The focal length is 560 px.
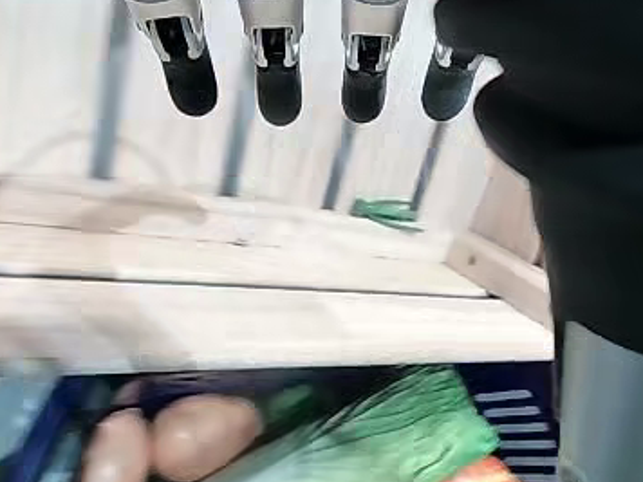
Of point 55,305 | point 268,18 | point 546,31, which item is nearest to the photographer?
point 546,31

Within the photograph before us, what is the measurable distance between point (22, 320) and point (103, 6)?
17.1 cm

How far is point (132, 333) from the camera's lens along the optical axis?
0.21 metres

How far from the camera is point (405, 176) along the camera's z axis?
40.0 centimetres

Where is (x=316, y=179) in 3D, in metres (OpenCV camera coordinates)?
(-0.003, -0.041, 0.372)

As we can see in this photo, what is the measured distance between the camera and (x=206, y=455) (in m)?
0.42

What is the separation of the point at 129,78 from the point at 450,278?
0.747 ft

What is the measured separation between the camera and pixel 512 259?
0.37 metres

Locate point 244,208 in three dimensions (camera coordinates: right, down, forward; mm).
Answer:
(-48, -20, 347)

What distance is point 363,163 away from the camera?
1.256ft

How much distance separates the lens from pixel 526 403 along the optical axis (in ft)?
1.67

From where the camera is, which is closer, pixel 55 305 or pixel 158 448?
pixel 55 305

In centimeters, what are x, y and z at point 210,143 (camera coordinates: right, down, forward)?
(-6.6, -5.8, 33.3)

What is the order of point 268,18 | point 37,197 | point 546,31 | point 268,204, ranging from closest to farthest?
point 546,31
point 268,18
point 37,197
point 268,204

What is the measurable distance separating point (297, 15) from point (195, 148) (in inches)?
7.54

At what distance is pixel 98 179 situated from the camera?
315mm

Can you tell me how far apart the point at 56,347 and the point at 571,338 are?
0.582 feet

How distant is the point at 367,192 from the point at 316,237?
6.2cm

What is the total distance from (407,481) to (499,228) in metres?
0.19

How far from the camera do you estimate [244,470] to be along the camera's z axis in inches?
15.51

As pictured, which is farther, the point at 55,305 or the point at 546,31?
the point at 55,305

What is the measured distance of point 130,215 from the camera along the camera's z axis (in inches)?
11.84

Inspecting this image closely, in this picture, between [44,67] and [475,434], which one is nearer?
[44,67]
